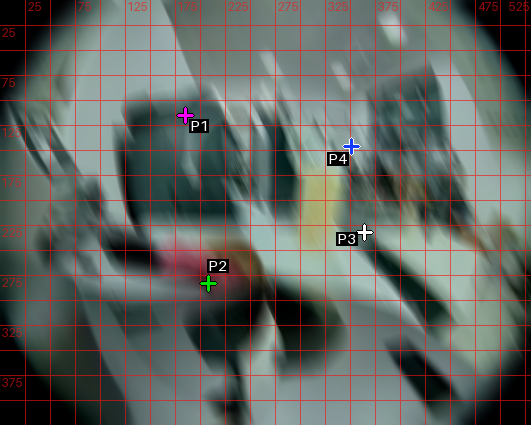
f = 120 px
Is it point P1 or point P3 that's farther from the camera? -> Point P3 is the farther one.
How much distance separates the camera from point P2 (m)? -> 0.106 meters from the camera.
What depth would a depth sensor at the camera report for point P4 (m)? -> The depth is 4.872 meters.
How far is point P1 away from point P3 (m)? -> Around 2.311 meters, point to point.
